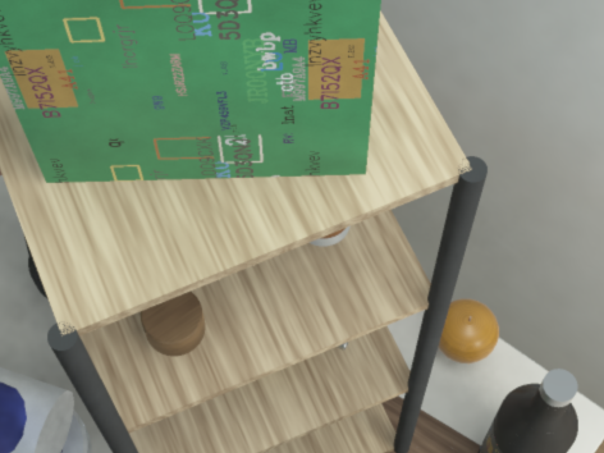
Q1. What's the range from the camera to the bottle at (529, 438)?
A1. 3.8 ft

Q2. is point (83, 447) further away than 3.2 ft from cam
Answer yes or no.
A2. yes

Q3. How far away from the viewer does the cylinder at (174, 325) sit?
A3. 3.0 ft

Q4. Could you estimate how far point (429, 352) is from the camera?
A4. 3.4 ft

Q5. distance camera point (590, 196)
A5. 4.9 ft

